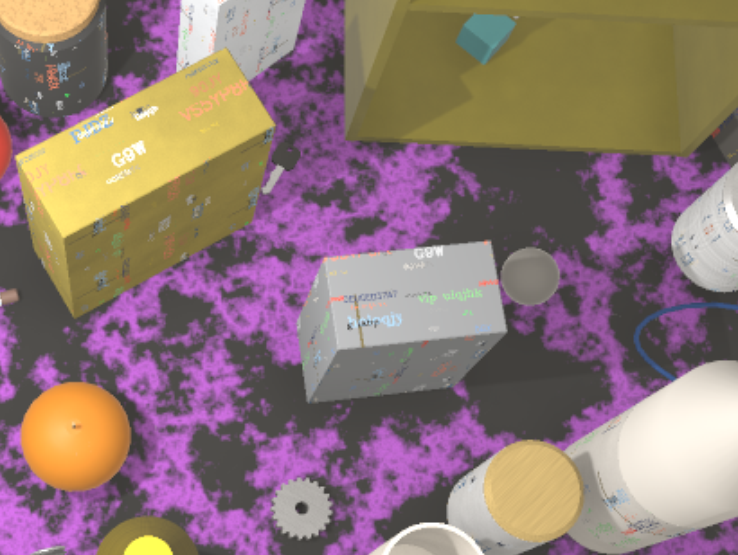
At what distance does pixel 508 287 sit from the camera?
1087 mm

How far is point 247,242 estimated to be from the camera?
1.093 metres

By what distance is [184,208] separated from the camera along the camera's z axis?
0.965 metres

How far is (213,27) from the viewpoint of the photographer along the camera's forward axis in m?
0.986

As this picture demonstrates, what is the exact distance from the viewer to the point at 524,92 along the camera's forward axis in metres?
1.155

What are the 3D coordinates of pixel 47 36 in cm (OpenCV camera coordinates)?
(-21.6, -16.2, 96.9)

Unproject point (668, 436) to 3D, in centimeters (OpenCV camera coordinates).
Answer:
(17.0, 9.1, 85.0)

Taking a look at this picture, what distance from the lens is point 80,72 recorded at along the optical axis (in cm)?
103.4

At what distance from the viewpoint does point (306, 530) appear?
1.029 m

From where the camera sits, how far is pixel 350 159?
112.5 cm
